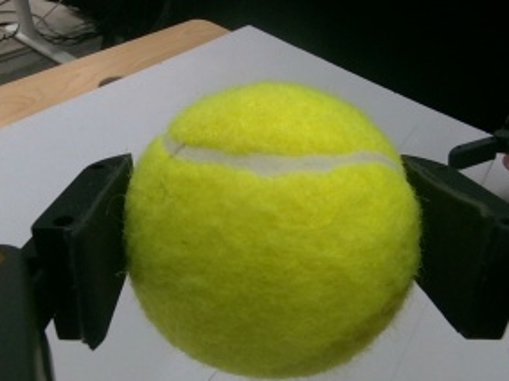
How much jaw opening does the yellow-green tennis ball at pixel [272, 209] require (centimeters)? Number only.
5.6
